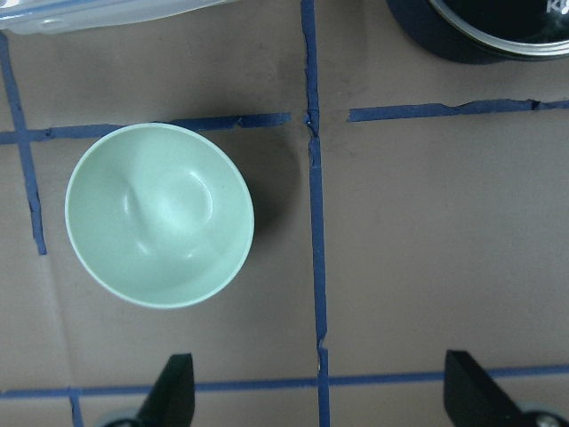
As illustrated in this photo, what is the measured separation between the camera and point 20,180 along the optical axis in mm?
342

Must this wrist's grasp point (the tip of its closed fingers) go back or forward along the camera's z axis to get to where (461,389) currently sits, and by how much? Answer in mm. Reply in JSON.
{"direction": "back", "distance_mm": 28}

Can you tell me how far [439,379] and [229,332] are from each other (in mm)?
197

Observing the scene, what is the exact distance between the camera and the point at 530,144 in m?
0.325

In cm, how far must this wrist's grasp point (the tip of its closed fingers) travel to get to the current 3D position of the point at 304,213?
19.2

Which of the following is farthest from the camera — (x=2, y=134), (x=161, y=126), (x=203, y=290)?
(x=2, y=134)

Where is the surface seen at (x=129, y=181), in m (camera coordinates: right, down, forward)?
(-0.128, -0.024, 0.329)

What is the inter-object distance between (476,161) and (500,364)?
188 millimetres

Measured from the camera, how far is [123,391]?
0.387 metres

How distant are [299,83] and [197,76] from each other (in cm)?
7.9

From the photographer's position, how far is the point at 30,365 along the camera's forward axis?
0.382 metres

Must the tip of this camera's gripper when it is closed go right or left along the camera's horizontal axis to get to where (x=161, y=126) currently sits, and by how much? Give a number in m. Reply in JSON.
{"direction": "left", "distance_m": 0.097}

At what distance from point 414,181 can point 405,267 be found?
0.074m

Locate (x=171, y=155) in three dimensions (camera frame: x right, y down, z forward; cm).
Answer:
(-9.2, -4.3, 31.9)

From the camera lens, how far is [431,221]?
34.2cm

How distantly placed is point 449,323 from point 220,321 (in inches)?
8.02

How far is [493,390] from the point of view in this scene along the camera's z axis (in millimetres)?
117

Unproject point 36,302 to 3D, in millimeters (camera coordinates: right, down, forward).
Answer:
(-227, 82, 367)

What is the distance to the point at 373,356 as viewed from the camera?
37.3cm

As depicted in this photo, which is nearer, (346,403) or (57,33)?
(57,33)

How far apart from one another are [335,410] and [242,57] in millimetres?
325

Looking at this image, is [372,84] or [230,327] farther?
[230,327]

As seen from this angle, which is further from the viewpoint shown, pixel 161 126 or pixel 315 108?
pixel 315 108

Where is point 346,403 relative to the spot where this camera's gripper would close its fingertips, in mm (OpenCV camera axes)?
(42, 121, 226)

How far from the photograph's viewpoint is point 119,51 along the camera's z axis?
315mm

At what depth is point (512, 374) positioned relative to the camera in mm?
374

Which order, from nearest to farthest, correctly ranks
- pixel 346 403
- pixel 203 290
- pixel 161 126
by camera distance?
1. pixel 161 126
2. pixel 203 290
3. pixel 346 403
